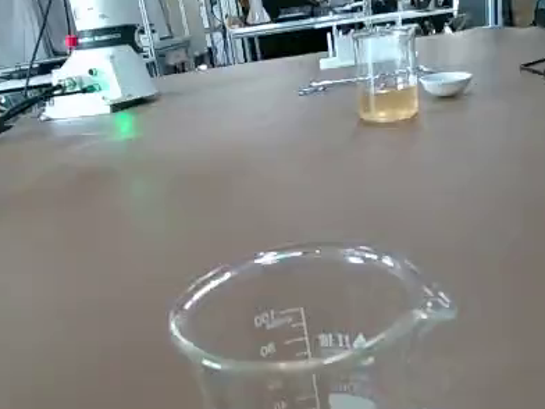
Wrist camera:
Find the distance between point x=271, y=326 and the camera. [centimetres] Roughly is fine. 18 centimetres.
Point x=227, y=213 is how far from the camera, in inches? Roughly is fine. Approximately 16 inches.
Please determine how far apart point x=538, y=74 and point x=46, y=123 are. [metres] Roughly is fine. Looks like 0.88 metres.
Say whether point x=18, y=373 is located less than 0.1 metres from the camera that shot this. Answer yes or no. No
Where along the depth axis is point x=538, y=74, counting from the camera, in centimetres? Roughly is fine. About 77 centimetres.
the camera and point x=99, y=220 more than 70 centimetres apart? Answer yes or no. No
